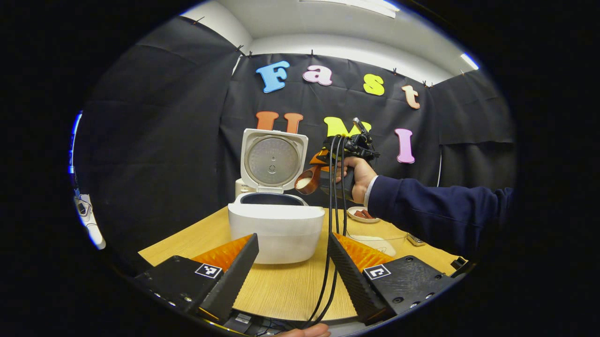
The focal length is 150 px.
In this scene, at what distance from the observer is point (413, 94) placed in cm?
81.5

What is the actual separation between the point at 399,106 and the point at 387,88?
197mm

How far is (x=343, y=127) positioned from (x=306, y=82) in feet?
1.56

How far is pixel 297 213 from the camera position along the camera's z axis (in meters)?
0.30

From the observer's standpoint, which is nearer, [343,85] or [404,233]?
[404,233]

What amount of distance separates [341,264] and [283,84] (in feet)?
3.84

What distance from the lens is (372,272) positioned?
6.2 centimetres

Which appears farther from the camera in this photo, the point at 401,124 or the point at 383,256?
the point at 401,124

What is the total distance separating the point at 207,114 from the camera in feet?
2.53

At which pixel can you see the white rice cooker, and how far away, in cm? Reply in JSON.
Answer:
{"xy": [276, 229], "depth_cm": 26.9}

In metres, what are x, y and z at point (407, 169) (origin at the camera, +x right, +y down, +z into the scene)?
(0.773, -0.010, 0.872)

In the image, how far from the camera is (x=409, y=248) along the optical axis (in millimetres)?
356

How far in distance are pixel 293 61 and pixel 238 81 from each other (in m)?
0.48

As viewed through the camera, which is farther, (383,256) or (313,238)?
(313,238)

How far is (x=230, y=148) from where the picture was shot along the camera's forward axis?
910 mm

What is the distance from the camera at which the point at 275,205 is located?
316 millimetres

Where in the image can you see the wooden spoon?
[308, 180]

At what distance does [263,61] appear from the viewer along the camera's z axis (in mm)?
903

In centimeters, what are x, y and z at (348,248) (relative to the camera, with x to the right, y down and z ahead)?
(4.2, 7.6, 10.8)
